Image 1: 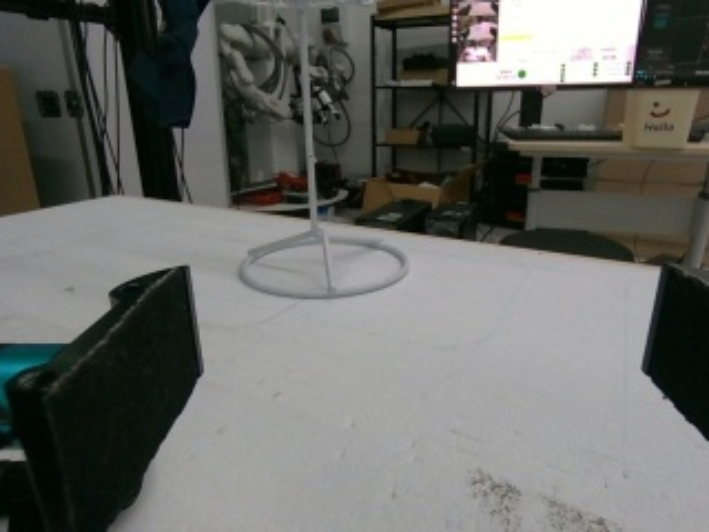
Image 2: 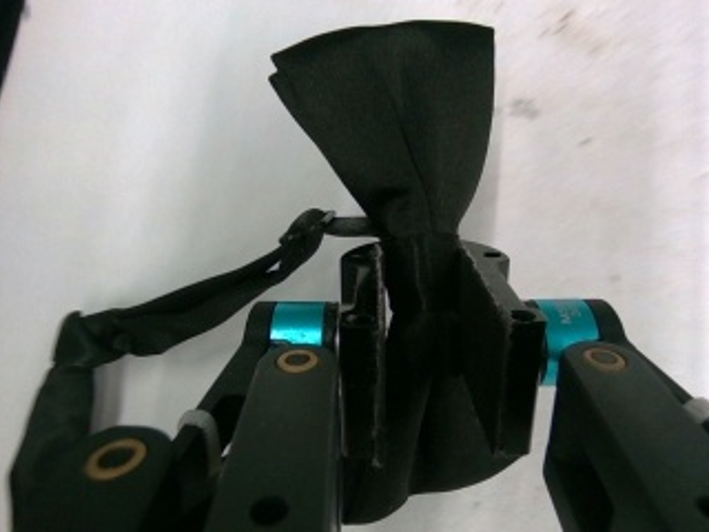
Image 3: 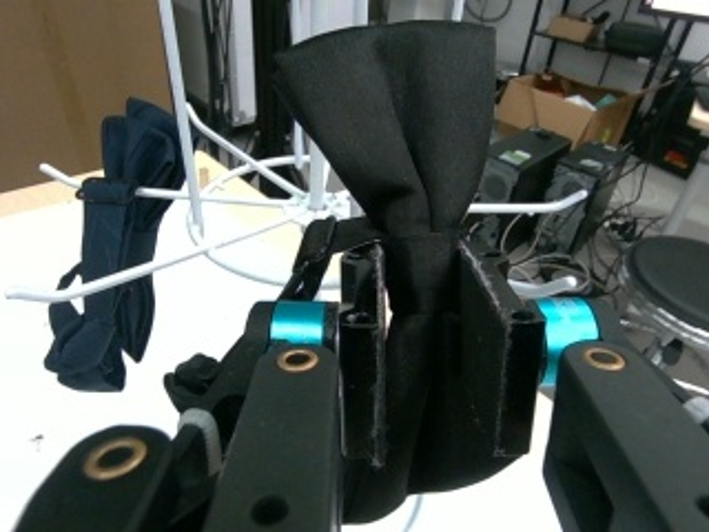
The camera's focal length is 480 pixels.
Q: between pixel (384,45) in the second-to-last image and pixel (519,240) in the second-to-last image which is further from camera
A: Pixel (519,240) in the second-to-last image
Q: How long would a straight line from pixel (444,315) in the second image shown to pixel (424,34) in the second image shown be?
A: Approximately 0.06 m
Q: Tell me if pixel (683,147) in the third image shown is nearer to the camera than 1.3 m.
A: Nope
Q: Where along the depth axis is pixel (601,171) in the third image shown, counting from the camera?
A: Approximately 1.53 m
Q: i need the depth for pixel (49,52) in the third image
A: Approximately 1.72 m
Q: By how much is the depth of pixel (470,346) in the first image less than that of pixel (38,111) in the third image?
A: 1.50 m
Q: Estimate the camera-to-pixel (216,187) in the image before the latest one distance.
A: Approximately 0.15 m
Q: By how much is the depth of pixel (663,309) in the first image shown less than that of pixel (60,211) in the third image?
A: 0.46 m
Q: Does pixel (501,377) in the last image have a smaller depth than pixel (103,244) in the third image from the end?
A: Yep
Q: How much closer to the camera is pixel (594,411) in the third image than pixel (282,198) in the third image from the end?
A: 3.14 m
